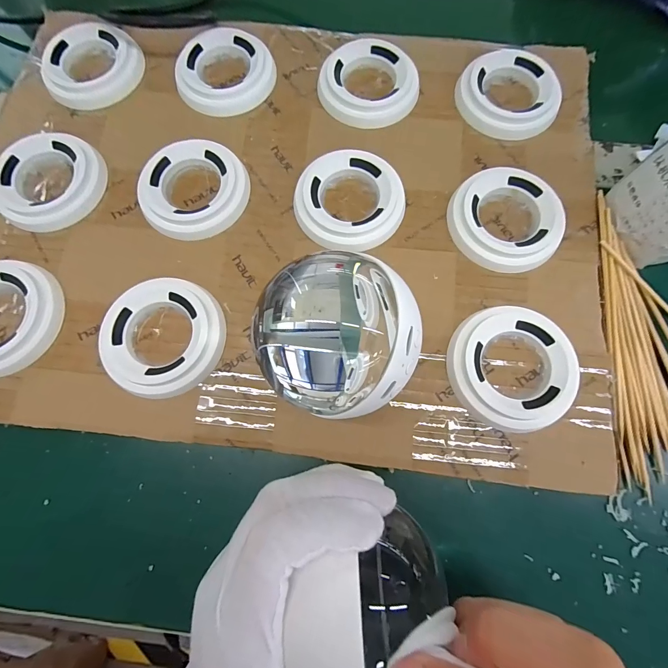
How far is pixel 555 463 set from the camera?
194 mm

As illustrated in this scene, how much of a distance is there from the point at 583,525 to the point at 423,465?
96 millimetres

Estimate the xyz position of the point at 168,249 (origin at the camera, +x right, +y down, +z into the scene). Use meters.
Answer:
(-0.107, -0.055, 0.227)

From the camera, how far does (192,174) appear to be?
239 millimetres

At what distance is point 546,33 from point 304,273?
17.95 inches

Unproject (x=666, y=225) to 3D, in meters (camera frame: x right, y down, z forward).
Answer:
(0.191, -0.062, 0.202)

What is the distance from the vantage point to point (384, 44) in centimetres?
25.6

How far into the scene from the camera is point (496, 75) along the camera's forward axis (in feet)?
0.85

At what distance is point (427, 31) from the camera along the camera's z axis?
416 millimetres

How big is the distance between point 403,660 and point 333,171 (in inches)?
9.67

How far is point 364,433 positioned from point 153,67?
12.38 inches

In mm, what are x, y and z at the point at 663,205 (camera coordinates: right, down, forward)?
(188, -73, 200)

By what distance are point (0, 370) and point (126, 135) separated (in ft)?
0.58

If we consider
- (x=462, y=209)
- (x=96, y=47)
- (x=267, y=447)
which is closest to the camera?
(x=267, y=447)

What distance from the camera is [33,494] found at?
0.648ft

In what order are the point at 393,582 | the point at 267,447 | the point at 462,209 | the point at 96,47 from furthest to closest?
the point at 96,47 > the point at 462,209 > the point at 267,447 > the point at 393,582

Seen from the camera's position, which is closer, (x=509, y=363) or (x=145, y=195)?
(x=509, y=363)

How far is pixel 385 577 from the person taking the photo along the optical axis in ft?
0.46

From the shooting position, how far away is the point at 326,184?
23.5 centimetres

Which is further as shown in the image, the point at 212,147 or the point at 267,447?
the point at 212,147

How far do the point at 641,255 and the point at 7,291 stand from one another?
401mm

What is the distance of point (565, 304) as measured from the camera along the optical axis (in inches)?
8.55

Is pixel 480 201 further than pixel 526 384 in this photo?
Yes
